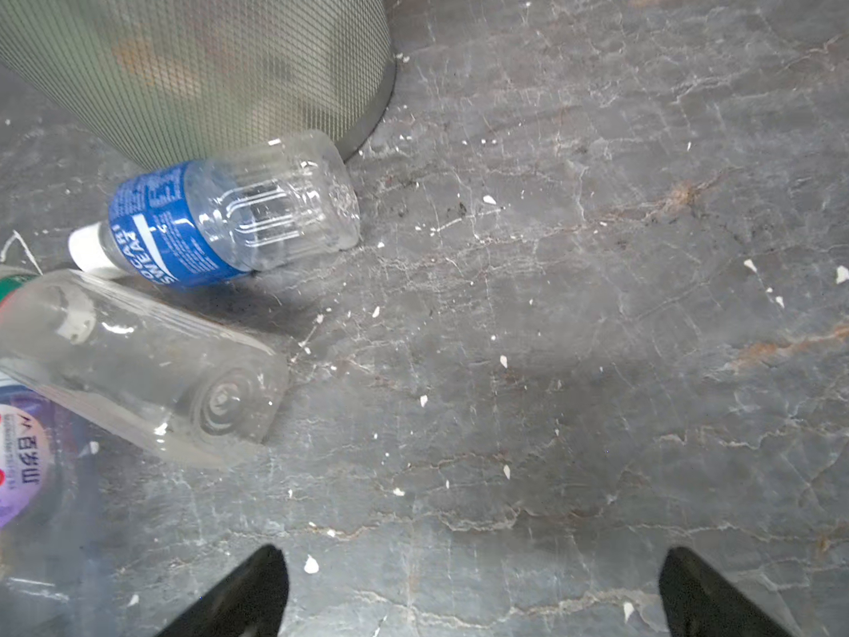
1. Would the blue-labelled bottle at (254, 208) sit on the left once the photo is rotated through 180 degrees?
no
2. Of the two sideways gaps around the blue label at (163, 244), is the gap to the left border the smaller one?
yes
